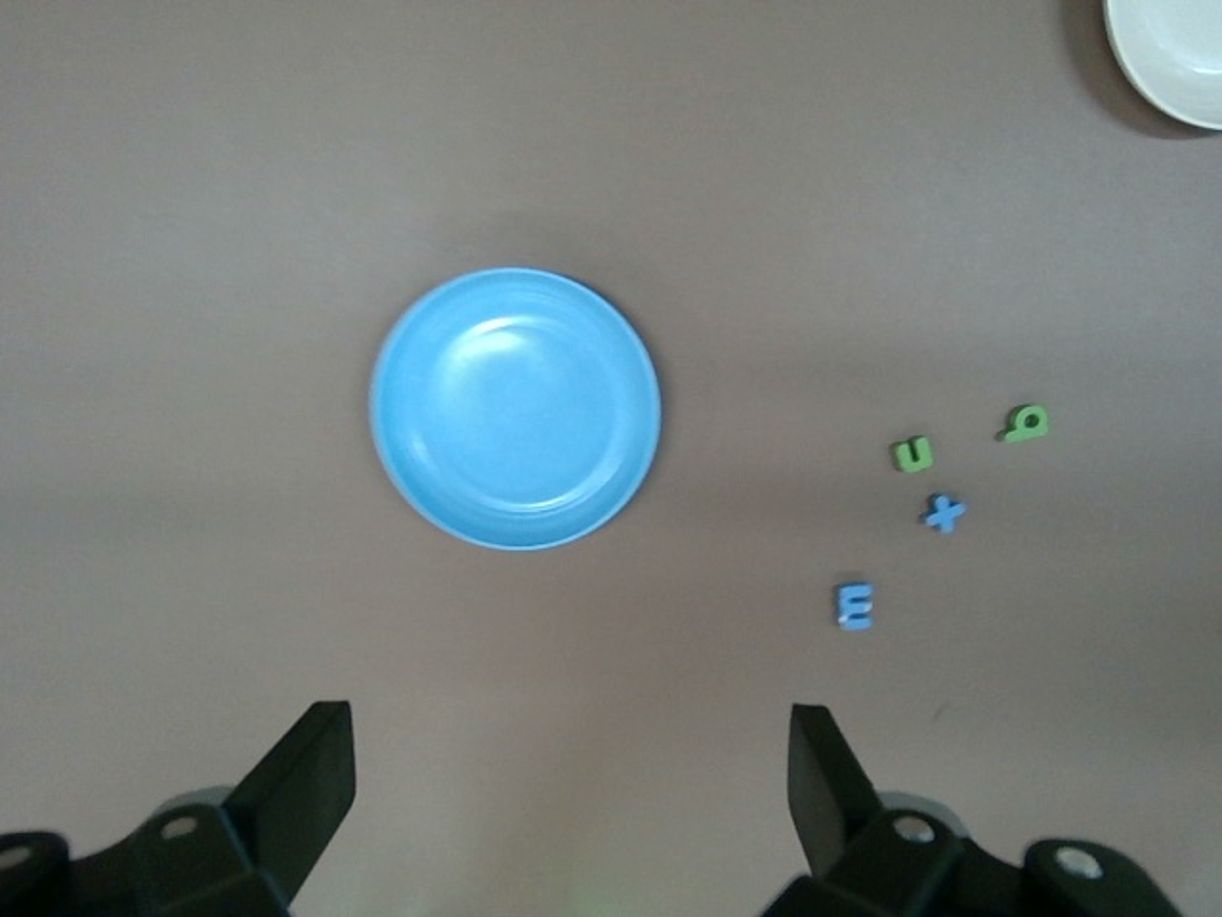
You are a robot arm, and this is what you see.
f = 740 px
1. Ignore everything else; how wide is the blue plate? Reply in plain English.
201 millimetres
2. depth of the blue plate
Reply in plain English.
Approximately 537 millimetres.
